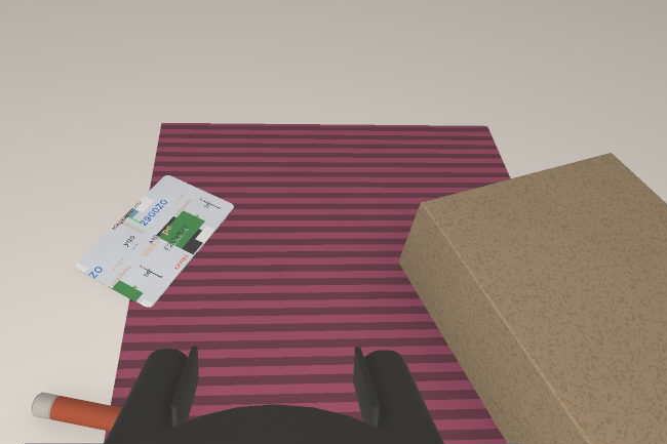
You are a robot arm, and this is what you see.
**how far r the fingers from the box seen at (x=577, y=312)**
6 inches.

**How far should the end effector advance along its axis to be level with the pen seen at (x=75, y=411)?**
3 inches.

**The gripper should point straight at the pen seen at (x=75, y=411). How far must it move in each in-plane direction?**
Left by 4 inches, down by 3 inches.

**what is distance of the card seen at (x=155, y=240) to the camera**
12 inches.

**Please report the left/right offset of the card seen at (x=155, y=240) from the gripper.**
Left by 3 inches.

**Is pixel (x=46, y=102) positioned less than 30 inches from the arm's fingertips? Return a boolean.**
True

